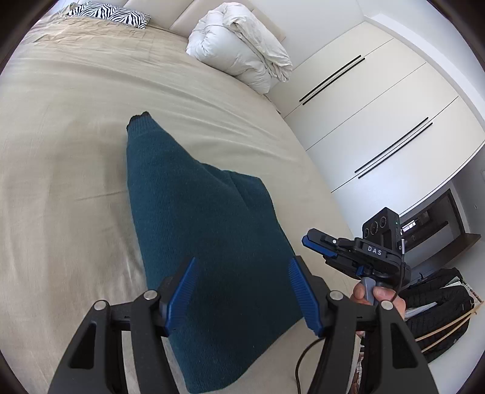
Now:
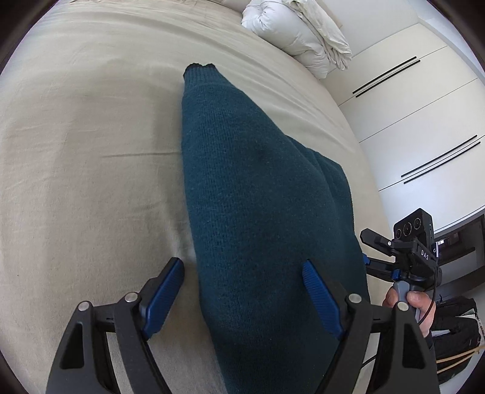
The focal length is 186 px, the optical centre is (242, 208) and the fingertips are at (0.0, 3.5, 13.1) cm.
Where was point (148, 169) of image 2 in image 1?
[104, 205]
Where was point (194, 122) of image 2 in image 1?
[133, 167]
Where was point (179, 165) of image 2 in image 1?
[123, 200]
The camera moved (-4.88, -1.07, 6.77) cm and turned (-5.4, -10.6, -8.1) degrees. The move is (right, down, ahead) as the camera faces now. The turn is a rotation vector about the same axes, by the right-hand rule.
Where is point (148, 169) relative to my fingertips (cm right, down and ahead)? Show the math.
Same point in image 1: (104, 205)
Lens distortion: too large to triangulate
Depth by eye ≈ 12.0 cm
Right of the camera ≈ -6.8 cm
Down from the camera ≈ -2.9 cm
From the fingertips = (right, down, depth) - fingertips = (-6.8, -2.9, 12.0) - (0.0, 3.5, 13.1) = (-6.8, -6.4, -1.1) cm
If I closed now, would that point be between the fingertips? no
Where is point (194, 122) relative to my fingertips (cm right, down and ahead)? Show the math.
Same point in image 1: (133, 167)
Lens distortion: too large to triangulate
Depth by eye ≈ 11.7 cm
Right of the camera ≈ -3.4 cm
Down from the camera ≈ -6.0 cm
From the fingertips = (right, down, depth) - fingertips = (-3.4, -6.0, 11.7) - (0.0, 3.5, 13.1) = (-3.4, -9.5, -1.4) cm
If I closed now, would that point be between the fingertips? no
